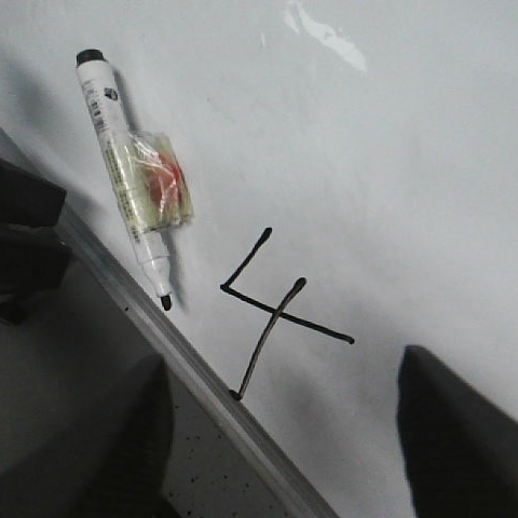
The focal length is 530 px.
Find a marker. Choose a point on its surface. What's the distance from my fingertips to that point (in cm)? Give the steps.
Where the fingertips would meet: pixel (289, 391), depth ≈ 11.7 cm
Marker: pixel (95, 72), depth ≈ 25.8 cm
Forward = object depth - fingertip depth = 25.8 - 11.7 = 14.1 cm
Right of the fingertips ≈ -9.3 cm
Down from the fingertips ≈ -11.7 cm
Distance = √(forward² + right² + down²) = √(14.1² + (-9.3)² + (-11.7)²) = 20.5 cm
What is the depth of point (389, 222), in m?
0.212
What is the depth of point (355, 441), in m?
0.085
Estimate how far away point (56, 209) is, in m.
0.223
